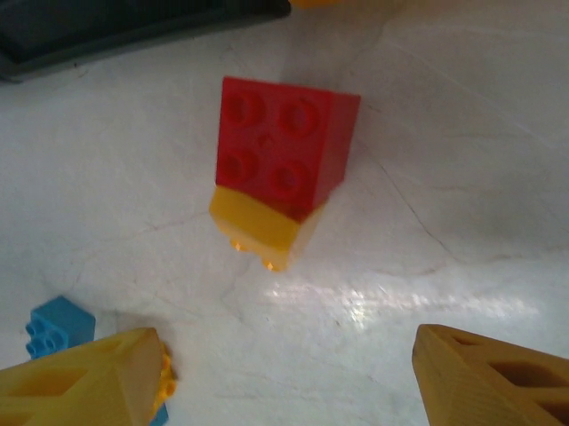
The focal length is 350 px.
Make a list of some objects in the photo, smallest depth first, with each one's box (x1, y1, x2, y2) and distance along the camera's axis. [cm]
- red toy block: [216, 77, 361, 217]; 9.3 cm
- yellow toy block: [210, 186, 324, 272]; 11.3 cm
- black plastic tray: [0, 0, 291, 82]; 11.8 cm
- blue toy block: [26, 296, 96, 359]; 20.1 cm

